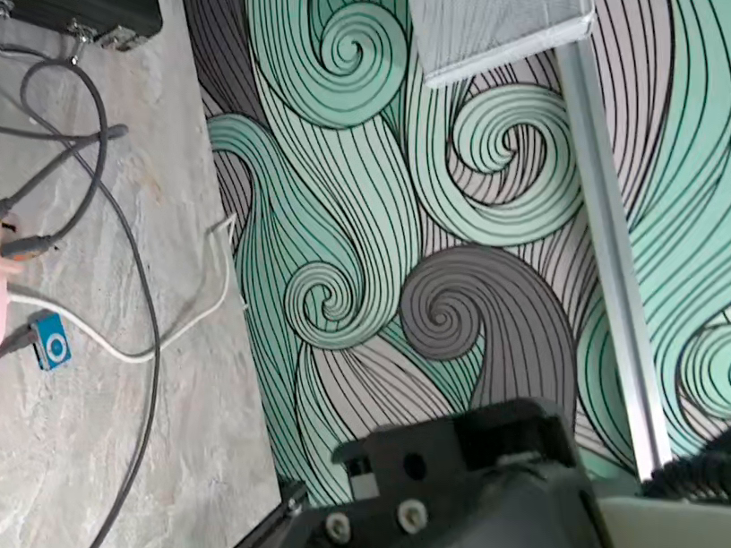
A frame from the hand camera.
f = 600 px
(1) How far does point [375, 370] lie from the point of view of this shot?
Solution: 82.6cm
(2) What distance separates point [66, 244] from the camera?
Solution: 50.2cm
(3) I need to know which is nearer the camera, point [192, 518] or point [514, 423].
Solution: Point [514, 423]
